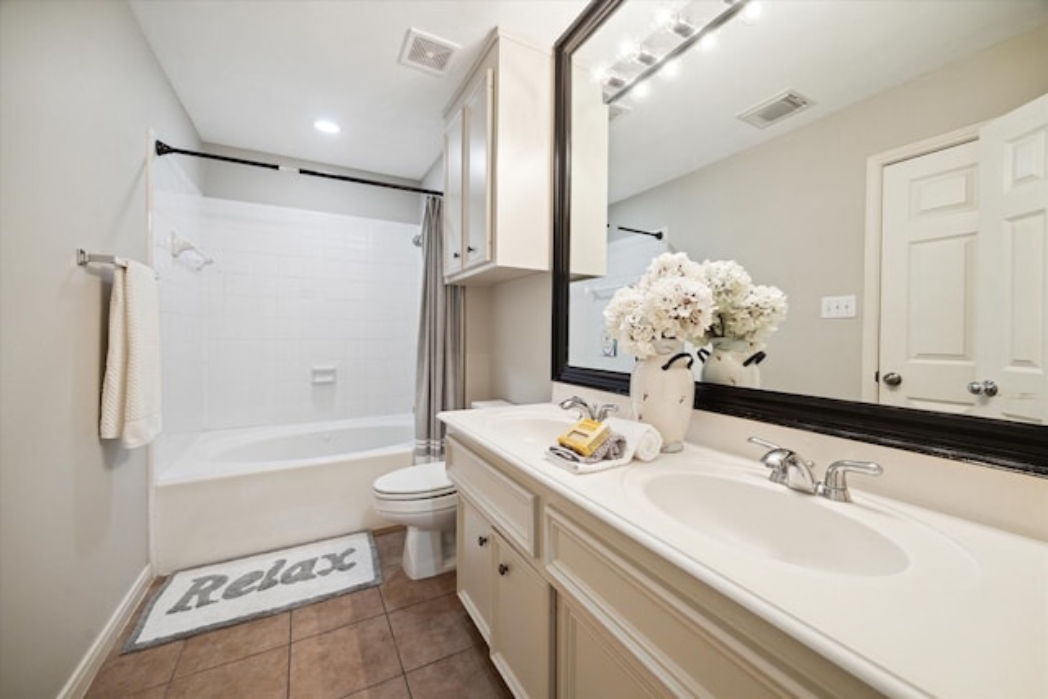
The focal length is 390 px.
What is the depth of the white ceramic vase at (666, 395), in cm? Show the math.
Edge pixels: (664, 339), (664, 452)
Real span ≈ 29.4 cm
Span in the image = 452 - 339 = 113 px
Distance from the camera = focal length · real span / span in the image = 390 · 29.4 / 113 = 101.5 cm
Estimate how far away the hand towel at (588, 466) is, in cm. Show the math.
Edge pixels: (545, 457), (631, 461)
Real span ≈ 20.0 cm
Span in the image = √((631 - 545)² + (461 - 457)²) = 86 px
Distance from the camera = focal length · real span / span in the image = 390 · 20.0 / 86 = 90.7 cm
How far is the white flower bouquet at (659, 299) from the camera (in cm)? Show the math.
Edge pixels: (604, 311), (715, 311)
Real span ≈ 27.9 cm
Span in the image = 715 - 604 = 111 px
Distance from the camera = focal length · real span / span in the image = 390 · 27.9 / 111 = 98.0 cm
